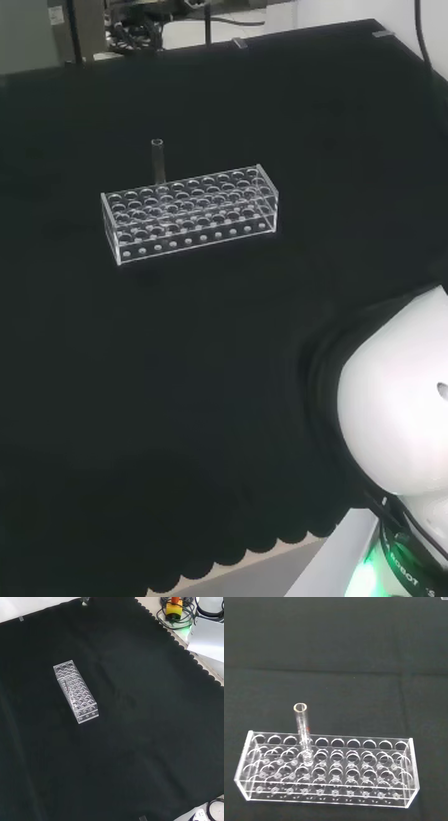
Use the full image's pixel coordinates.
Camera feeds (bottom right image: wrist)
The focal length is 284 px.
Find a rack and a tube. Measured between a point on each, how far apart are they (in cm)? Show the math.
Rack: pixel (327, 772), depth ≈ 45.8 cm
Tube: pixel (300, 732), depth ≈ 40.1 cm
Gap across the image ≈ 7.7 cm
Depth gap = 45.8 − 40.1 = 5.7 cm
Distance = √(gap across the image² + depth gap²) = √(7.7² + 5.7²) = 9.6 cm
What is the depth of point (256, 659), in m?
0.65
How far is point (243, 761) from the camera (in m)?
0.40
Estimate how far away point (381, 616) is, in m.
0.76
